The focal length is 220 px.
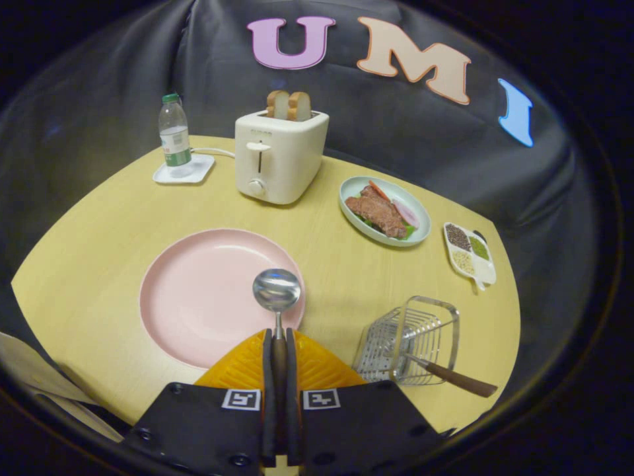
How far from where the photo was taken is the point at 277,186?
34.9cm

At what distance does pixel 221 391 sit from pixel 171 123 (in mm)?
478

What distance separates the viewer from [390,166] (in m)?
0.643

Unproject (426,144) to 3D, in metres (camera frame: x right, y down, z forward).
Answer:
(0.348, -0.324, 0.541)

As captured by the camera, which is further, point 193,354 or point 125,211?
point 125,211

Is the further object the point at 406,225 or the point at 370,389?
the point at 406,225

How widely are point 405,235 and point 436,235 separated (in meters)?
0.146

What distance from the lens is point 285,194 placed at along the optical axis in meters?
0.362

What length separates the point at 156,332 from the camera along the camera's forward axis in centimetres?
17.2

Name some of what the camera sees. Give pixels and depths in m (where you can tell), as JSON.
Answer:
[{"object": "fork", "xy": [446, 375]}, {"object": "small white coaster", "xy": [183, 172], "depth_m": 0.401}, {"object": "wire cutlery holder", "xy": [413, 337]}, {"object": "light wooden table", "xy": [99, 238], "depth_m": 0.249}, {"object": "pink plate", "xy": [197, 290], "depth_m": 0.239}, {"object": "cream toaster", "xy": [281, 156], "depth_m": 0.304}]

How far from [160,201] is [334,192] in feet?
1.197

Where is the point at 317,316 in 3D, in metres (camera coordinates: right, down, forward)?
(0.003, 0.114, 0.261)

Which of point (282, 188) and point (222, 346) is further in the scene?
point (282, 188)

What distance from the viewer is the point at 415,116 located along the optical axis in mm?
489

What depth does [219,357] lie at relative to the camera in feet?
0.600

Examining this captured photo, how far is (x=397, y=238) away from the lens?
35.3 cm

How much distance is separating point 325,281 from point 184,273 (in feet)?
0.648

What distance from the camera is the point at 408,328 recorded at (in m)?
0.259
